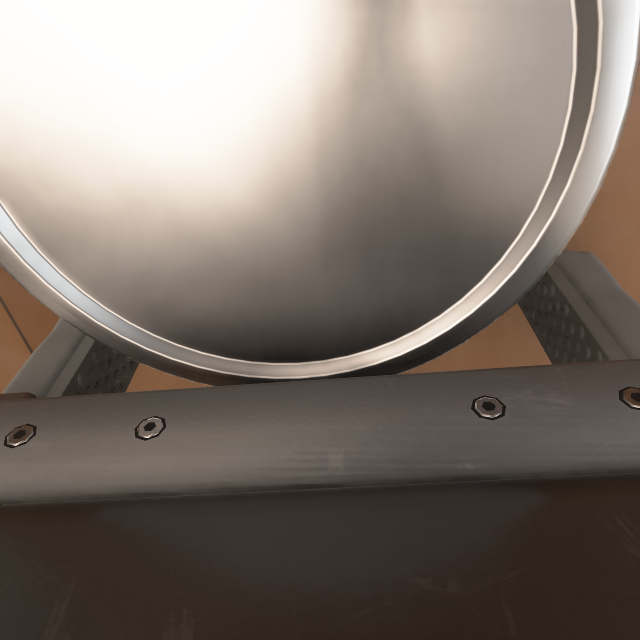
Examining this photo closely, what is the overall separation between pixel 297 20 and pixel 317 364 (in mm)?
54

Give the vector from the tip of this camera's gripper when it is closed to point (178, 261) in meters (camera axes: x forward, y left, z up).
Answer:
(-0.085, 0.025, -0.013)

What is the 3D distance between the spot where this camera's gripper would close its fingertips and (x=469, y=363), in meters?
0.075

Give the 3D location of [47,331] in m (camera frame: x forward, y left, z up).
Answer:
(0.192, 0.107, -0.005)

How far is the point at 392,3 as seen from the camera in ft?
0.181

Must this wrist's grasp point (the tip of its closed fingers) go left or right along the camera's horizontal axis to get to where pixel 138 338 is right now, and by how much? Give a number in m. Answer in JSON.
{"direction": "left", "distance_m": 0.035}

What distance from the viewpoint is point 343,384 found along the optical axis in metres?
0.078

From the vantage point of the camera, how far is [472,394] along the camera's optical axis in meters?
0.073

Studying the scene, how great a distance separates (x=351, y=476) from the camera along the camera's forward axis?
0.208ft

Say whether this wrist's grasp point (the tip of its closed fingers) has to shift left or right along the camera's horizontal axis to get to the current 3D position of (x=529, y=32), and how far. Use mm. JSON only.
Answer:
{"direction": "right", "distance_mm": 21}

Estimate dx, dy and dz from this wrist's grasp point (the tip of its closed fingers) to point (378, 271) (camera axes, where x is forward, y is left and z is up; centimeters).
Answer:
(-8.6, -0.6, -1.4)

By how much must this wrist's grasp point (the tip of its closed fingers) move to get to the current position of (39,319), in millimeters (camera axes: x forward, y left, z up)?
(26, 111, -22)

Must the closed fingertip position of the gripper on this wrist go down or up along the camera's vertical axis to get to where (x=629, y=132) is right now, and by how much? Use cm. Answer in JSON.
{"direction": "up", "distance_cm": 3.1}

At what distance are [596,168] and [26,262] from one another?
0.084 m

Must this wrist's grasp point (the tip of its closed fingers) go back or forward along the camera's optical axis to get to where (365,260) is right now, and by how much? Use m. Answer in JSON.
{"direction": "back", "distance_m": 0.087}

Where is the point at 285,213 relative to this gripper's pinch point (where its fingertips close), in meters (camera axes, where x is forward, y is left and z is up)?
(-0.091, 0.008, -0.006)

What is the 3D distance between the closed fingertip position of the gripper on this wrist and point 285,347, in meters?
0.080

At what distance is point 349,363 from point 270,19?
0.054 meters

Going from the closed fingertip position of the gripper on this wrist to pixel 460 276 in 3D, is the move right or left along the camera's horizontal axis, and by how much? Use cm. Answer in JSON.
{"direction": "right", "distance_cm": 1.9}
